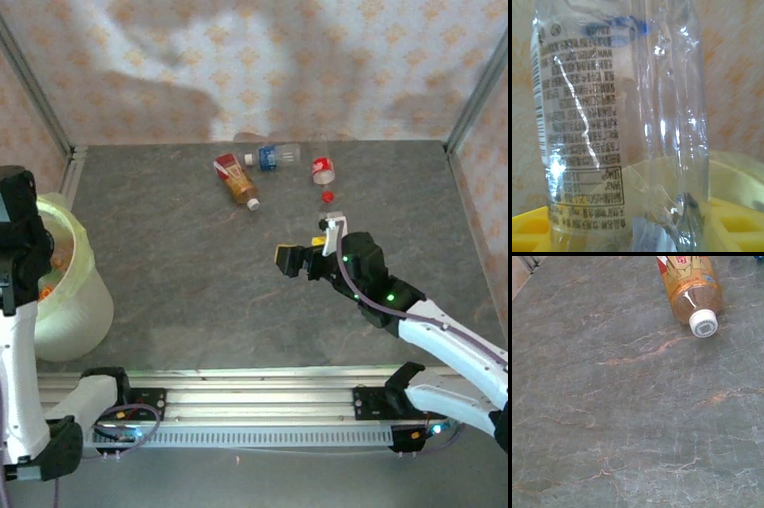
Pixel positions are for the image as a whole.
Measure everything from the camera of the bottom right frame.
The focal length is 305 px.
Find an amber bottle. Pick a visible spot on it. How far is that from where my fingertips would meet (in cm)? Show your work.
Where the fingertips would meet: pixel (615, 493), depth ≈ 9.3 cm
Amber bottle: pixel (688, 280), depth ≈ 36.5 cm
Ahead = object depth - fingertip depth = 36.5 - 9.3 = 27.2 cm
Right of the fingertips ≈ 8.9 cm
Down from the fingertips ≈ -15.3 cm
Straight-line distance = sqrt(ahead^2 + right^2 + down^2) = sqrt(27.2^2 + 8.9^2 + (-15.3)^2) = 32.5 cm
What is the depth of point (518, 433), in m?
0.439
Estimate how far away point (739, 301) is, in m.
0.398
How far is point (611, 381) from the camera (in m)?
0.416
